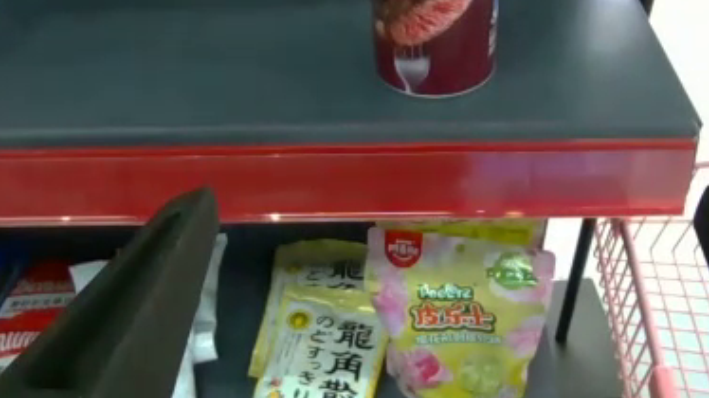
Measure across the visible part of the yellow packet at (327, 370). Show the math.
Real size ≈ 11.7 cm
Edge pixels: (270, 358), (376, 381)
Size in pixels = √((376 − 270)² + (381 − 358)²) = 108 px
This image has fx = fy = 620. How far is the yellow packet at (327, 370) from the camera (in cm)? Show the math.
Depth = focal length × real size ÷ size in pixels = 620 × 11.7 ÷ 108 = 67.2 cm
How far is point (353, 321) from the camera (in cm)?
70.1
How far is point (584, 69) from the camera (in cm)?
33.7
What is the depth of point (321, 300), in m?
0.716
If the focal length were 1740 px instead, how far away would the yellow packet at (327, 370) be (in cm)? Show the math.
Depth = focal length × real size ÷ size in pixels = 1740 × 11.7 ÷ 108 = 188.5 cm
